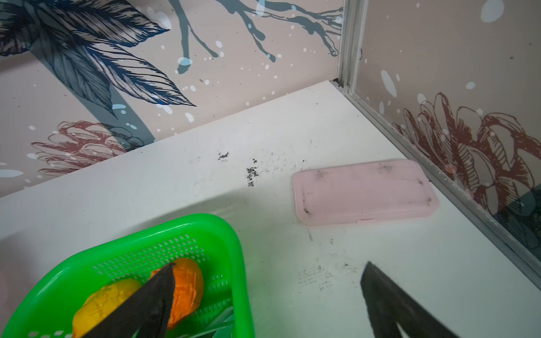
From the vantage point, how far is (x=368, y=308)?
8.9cm

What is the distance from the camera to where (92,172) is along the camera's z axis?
49.5 cm

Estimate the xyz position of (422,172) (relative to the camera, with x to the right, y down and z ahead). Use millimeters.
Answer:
(240, 10, 297)

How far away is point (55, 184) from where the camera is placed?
0.495 meters

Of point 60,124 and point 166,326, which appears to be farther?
point 60,124

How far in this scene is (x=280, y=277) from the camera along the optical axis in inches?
10.73

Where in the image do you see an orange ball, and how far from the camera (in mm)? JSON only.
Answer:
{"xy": [187, 286], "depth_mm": 229}

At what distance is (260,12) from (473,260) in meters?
0.541

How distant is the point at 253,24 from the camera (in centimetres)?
42.5

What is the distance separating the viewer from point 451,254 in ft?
0.828

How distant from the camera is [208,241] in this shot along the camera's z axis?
0.839 ft

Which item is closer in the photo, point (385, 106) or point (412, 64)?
point (412, 64)

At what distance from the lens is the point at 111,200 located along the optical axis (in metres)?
0.425

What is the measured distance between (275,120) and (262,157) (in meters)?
0.113

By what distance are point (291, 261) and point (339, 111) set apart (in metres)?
0.339

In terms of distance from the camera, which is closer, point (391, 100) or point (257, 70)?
point (391, 100)

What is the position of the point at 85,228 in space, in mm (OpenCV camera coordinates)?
(-382, 120, 392)

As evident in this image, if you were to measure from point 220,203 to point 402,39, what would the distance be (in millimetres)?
449

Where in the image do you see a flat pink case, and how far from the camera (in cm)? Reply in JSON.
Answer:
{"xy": [364, 191], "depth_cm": 29.5}
